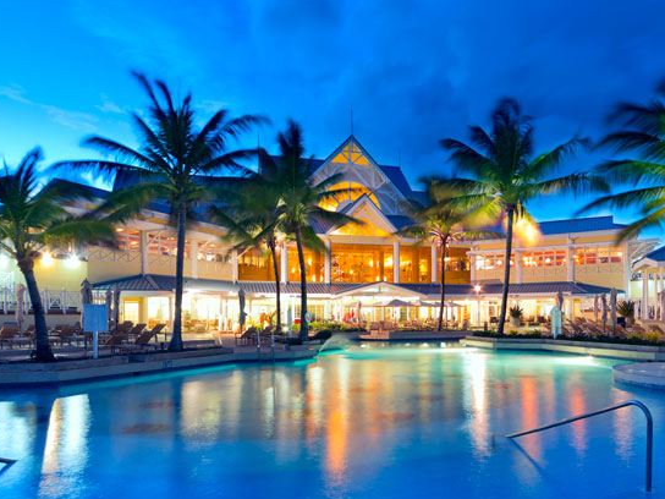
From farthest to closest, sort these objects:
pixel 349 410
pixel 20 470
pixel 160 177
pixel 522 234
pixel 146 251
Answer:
pixel 522 234 > pixel 146 251 > pixel 160 177 > pixel 349 410 > pixel 20 470

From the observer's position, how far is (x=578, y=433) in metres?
7.78

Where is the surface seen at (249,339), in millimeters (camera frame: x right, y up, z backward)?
(-3539, -3945, -23243)

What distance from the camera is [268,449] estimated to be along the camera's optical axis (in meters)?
7.17

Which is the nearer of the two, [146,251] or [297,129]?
[297,129]

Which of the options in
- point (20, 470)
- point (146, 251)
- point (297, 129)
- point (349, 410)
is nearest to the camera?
point (20, 470)

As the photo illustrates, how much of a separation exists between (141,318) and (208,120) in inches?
598

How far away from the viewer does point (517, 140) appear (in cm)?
2416

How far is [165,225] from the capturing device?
28818 millimetres

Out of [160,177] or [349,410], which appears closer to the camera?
[349,410]

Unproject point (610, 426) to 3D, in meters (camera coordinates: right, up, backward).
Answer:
(4.53, -2.86, -8.23)

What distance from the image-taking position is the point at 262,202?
2102 centimetres

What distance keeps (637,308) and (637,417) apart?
22.1 metres

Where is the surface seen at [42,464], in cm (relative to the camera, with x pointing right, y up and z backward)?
(-359, -267, -659)

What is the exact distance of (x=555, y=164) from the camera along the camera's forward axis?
23535 mm

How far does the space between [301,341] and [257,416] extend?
43.8 feet

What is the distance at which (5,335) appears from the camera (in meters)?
17.2

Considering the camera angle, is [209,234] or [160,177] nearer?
[160,177]

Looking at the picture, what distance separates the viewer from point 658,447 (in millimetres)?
6944

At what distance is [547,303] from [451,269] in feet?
24.7

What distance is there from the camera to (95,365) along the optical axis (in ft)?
48.8

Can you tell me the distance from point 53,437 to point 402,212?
3499 centimetres

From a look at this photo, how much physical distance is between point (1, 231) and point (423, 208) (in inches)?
846
